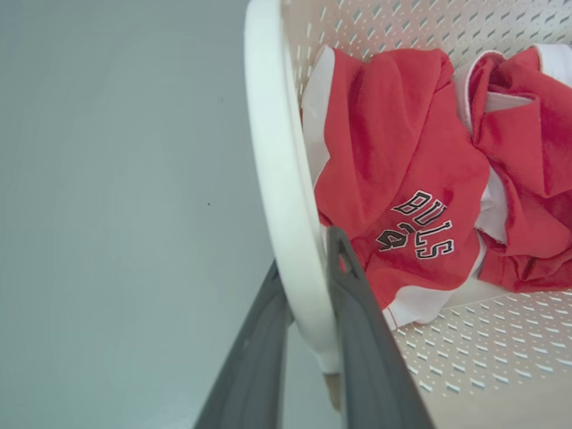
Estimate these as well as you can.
Measured from the camera, the surface at (304, 198) is 7.9 centimeters away.
The distance between the camera and the surface at (353, 96) comes out to 16.5 centimeters.
Of the surface at (283, 129) and the surface at (157, 213), the more distant from the viewpoint is the surface at (157, 213).
The camera is separated from the surface at (567, 41) by 18.8 centimeters.
The surface at (323, 192) is at a depth of 15.4 centimeters.
The distance from the surface at (304, 198) to the surface at (283, 129) is 1.9 centimeters.
The vector from the surface at (567, 41) to the surface at (64, 397) has a length of 44.8 centimeters.
Relative to the camera, the surface at (64, 397) sits at a depth of 20.7 centimeters.
